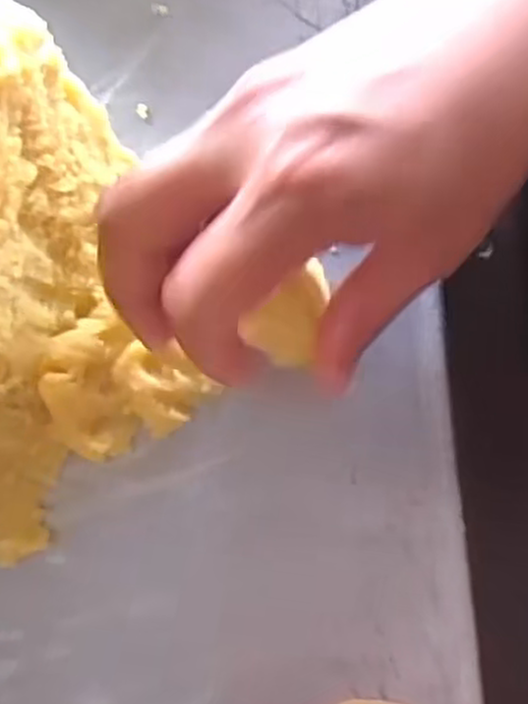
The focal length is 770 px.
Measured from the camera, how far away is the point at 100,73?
31.3 centimetres

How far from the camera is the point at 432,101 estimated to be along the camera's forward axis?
0.654 ft

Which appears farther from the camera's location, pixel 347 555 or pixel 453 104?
pixel 347 555

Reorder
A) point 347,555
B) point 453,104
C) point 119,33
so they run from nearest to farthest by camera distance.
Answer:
point 453,104
point 347,555
point 119,33

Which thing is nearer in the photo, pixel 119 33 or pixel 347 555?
pixel 347 555

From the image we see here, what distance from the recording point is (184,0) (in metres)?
0.312

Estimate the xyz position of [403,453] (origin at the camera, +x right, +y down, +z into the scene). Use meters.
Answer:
(0.052, 0.036, 0.278)

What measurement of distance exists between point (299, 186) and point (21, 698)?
20.9 cm

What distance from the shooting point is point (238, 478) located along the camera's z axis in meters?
0.286

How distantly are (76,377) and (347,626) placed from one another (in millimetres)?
128

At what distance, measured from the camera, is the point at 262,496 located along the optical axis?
0.284m

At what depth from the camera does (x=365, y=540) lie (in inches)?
10.87

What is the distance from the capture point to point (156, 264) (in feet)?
0.751

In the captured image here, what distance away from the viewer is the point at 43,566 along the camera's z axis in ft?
0.962

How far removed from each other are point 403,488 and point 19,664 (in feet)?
0.489

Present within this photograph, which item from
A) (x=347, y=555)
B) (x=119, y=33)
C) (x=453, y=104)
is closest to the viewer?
(x=453, y=104)

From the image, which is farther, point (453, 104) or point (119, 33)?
point (119, 33)

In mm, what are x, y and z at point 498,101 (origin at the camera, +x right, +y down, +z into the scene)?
(65, -69, 201)

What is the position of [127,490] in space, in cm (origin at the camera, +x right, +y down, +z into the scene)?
(-4.8, 4.9, 29.2)

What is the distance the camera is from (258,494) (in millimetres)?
284

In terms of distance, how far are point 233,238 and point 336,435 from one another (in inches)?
4.11

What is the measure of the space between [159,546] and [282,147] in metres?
0.158

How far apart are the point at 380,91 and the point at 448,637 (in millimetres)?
185
